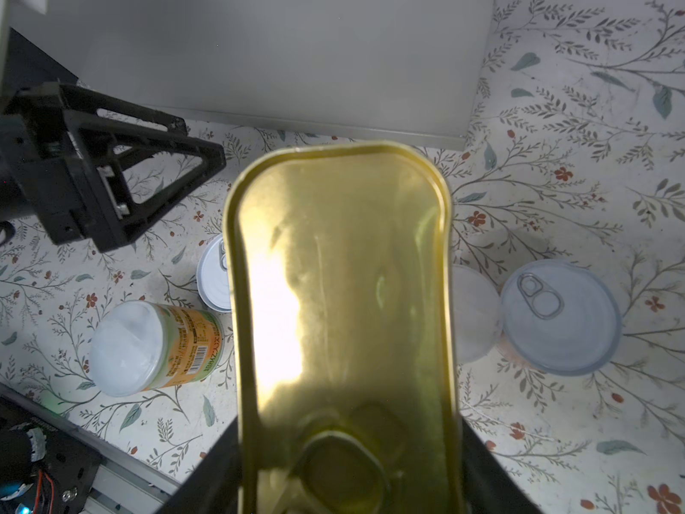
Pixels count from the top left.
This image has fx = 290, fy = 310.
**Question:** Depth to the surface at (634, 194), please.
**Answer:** approx. 25.3 centimetres

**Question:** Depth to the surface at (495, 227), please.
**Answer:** approx. 27.9 centimetres

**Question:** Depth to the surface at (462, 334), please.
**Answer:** approx. 19.7 centimetres

